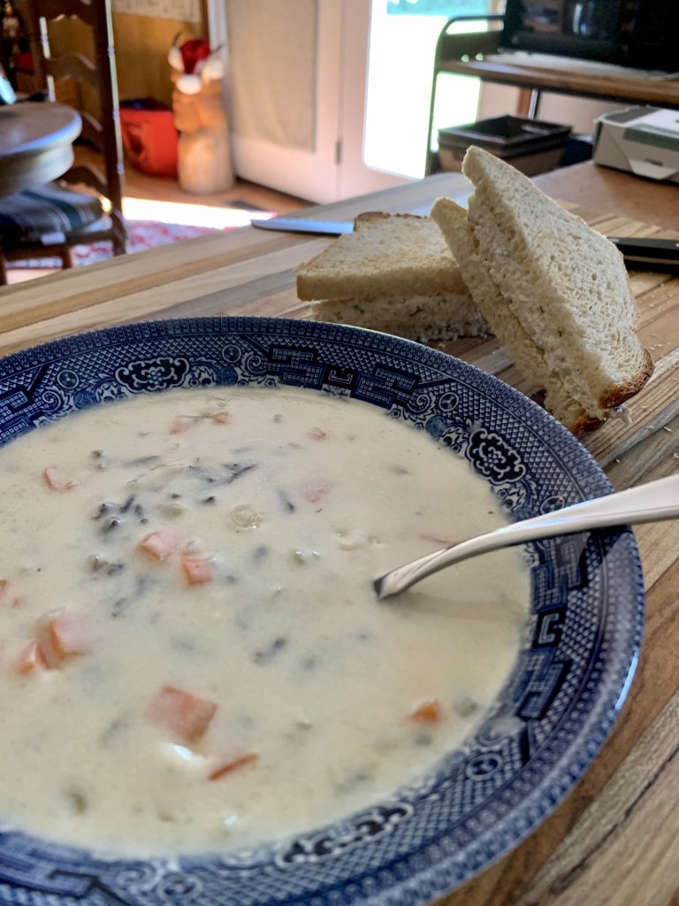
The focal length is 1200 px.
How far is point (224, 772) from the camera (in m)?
0.393
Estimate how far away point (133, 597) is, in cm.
43.3
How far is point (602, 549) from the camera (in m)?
0.414
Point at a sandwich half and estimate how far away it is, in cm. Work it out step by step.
Position in the image: (548, 291)
Endpoints: (466, 155), (618, 405)
Size in pixels = sqrt((618 - 466)^2 + (405 - 155)^2) = 293 px
True size ≈ 13.1 cm
Depth = focal length * true size / size in pixels = 1200 * 13.1 / 293 = 53.7 cm
